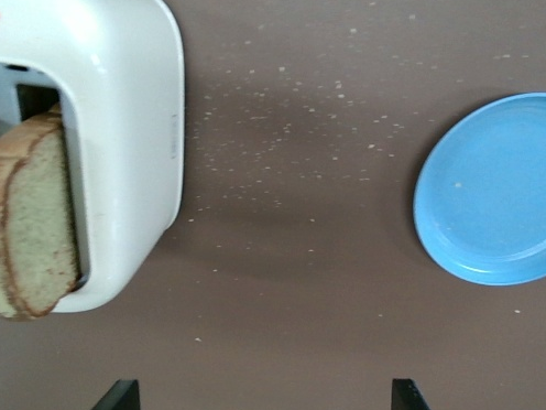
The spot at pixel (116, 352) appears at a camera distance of 52.9 centimeters.
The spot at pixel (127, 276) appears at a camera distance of 31.4 centimeters.
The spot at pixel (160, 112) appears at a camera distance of 33.3 centimeters.
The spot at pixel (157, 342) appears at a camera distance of 52.0 centimeters.
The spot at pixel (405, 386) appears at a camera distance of 13.4 centimeters.
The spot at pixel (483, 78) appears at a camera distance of 38.3 centimeters.
